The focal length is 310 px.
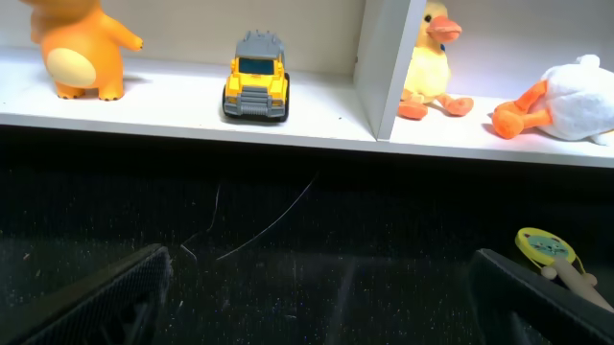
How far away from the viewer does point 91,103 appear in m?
0.31

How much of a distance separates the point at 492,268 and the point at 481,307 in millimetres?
14

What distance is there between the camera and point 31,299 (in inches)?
9.28

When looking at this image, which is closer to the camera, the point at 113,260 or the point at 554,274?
the point at 113,260

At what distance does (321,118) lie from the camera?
0.34 metres

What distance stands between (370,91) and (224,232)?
217 mm

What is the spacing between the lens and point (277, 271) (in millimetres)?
280

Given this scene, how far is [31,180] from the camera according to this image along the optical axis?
1.146ft

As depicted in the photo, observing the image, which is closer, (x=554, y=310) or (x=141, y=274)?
(x=554, y=310)

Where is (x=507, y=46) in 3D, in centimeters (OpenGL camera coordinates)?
(26.0, 16.0, -38.8)

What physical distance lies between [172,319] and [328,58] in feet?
1.22

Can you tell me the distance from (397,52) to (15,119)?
349 mm

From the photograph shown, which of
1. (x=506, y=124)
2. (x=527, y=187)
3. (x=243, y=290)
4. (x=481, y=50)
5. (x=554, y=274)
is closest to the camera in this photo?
(x=243, y=290)

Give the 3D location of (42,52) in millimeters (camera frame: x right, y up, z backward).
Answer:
(-240, 113, -287)

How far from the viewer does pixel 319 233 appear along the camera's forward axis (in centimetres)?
32.4

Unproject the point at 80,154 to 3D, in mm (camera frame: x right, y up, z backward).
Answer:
(-285, 24, -400)

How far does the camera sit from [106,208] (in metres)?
0.33

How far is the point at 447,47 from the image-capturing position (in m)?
0.38

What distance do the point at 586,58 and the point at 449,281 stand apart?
290 mm

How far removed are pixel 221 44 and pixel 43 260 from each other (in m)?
0.32

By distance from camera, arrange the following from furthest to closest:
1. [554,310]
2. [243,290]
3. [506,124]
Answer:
[506,124] > [243,290] > [554,310]

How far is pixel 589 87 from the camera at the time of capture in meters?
0.30

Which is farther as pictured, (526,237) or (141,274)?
(526,237)
